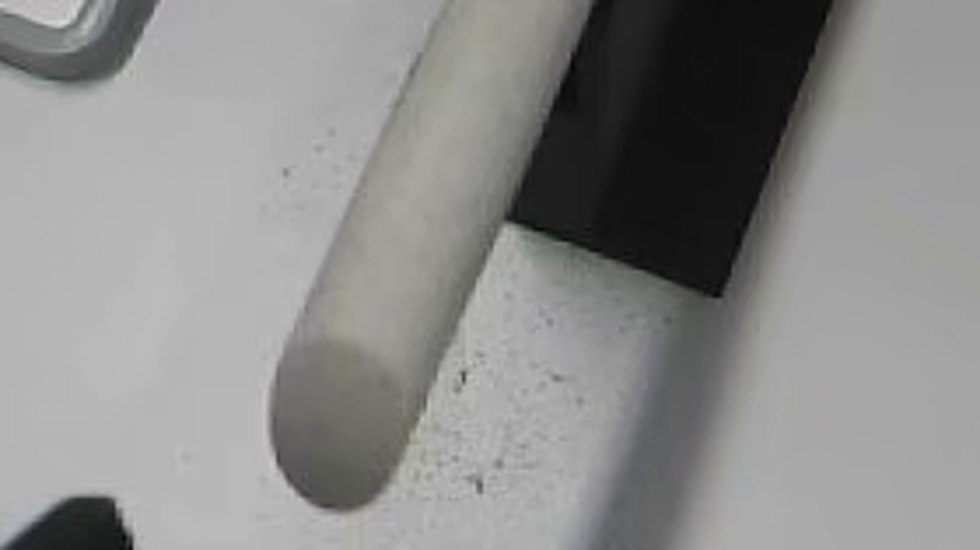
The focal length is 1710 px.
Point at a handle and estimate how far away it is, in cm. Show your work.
Pixel: (411, 246)
Edges: (423, 49), (551, 105)
Size in pixels = sqrt((551 - 423)**2 + (105 - 49)**2) = 140 px
Physical size ~ 1.8 cm
Distance from the camera = focal length * physical size / size in pixels = 1710 * 1.8 / 140 = 22.0 cm
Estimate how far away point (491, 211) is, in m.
0.218
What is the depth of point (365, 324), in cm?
20.7
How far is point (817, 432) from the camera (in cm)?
35.9
